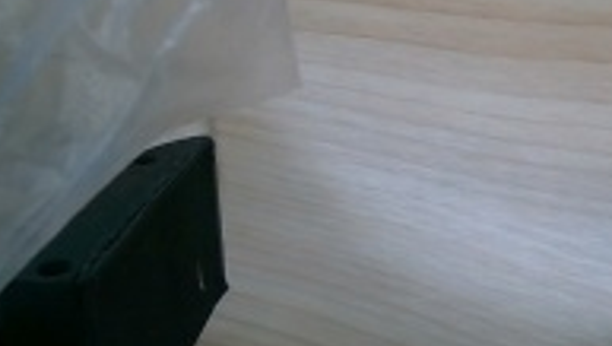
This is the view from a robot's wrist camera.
Question: Tell me the distance between point x=14, y=325 and point x=467, y=341. [cm] A rough figure will do. Tell me briefly.
Answer: The vector from point x=14, y=325 to point x=467, y=341 has a length of 8 centimeters.

Question: Tell me the distance between point x=210, y=239 and point x=474, y=87. [cm] A rough figure will do. Tell me briefly.
Answer: The vector from point x=210, y=239 to point x=474, y=87 has a length of 7 centimeters.

Question: Tell me the distance between point x=283, y=331 and point x=106, y=309. [cm] A rough figure will do. Tell me briefly.
Answer: The vector from point x=283, y=331 to point x=106, y=309 has a length of 6 centimeters.

Question: Do you think point x=474, y=87 or point x=467, y=341 is closer to the camera? Tell me briefly.
Answer: Comparing how far point x=474, y=87 and point x=467, y=341 are from the camera, the nearer is point x=467, y=341.

